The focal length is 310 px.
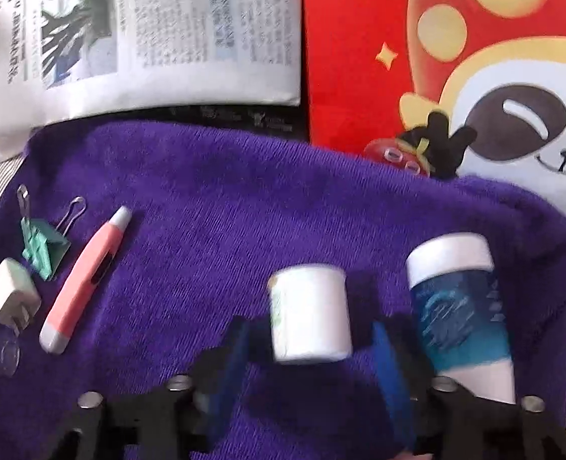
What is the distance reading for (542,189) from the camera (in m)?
0.097

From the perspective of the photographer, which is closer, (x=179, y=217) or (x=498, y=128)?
(x=498, y=128)

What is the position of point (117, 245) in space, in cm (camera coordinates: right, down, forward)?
(-8.9, 0.7, 14.9)

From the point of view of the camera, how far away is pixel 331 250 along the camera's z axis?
0.447 feet

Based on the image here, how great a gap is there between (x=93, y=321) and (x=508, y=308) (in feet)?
0.653

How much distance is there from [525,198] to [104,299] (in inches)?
8.02

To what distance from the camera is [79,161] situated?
17.0cm

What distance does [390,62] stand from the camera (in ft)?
0.312

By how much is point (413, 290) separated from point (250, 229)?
0.258 ft

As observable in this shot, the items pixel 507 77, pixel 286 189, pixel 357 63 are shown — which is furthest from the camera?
pixel 286 189

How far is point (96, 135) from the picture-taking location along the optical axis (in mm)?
159

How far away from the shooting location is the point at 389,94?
0.106 metres

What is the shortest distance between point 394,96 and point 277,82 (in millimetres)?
52

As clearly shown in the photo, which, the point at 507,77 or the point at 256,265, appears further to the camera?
the point at 256,265

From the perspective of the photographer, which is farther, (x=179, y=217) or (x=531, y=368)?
(x=179, y=217)

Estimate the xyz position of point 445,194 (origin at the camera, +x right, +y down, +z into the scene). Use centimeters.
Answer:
(6.5, -1.5, 11.3)

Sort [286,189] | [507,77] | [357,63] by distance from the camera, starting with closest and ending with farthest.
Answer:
[507,77]
[357,63]
[286,189]

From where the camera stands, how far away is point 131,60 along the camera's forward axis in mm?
124

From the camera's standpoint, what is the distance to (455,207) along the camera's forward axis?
11.1cm

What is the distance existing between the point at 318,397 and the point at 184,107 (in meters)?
0.148

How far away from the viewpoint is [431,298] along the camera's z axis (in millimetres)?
99

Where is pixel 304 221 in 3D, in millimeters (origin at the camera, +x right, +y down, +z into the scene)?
(10, -4, 142)
